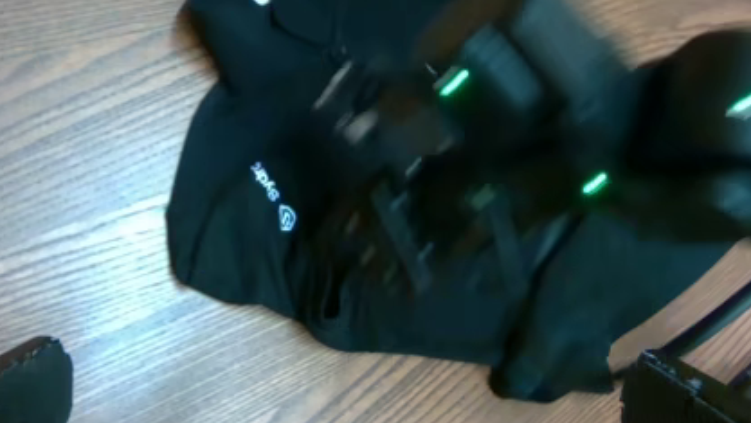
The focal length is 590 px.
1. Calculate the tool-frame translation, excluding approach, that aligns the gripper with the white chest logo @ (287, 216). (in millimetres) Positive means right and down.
[-46, 148]
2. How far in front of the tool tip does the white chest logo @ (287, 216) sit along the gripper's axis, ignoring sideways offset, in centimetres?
29.2
